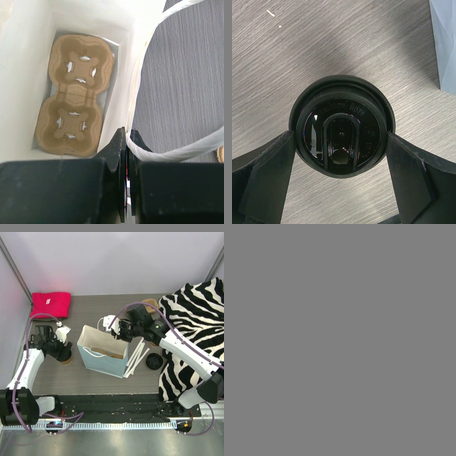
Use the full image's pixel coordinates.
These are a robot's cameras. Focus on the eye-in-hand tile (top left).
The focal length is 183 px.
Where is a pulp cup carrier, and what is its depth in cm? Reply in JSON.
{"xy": [73, 98], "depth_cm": 31.3}
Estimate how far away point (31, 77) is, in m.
0.27
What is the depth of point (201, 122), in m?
0.46
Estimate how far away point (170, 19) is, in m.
0.42
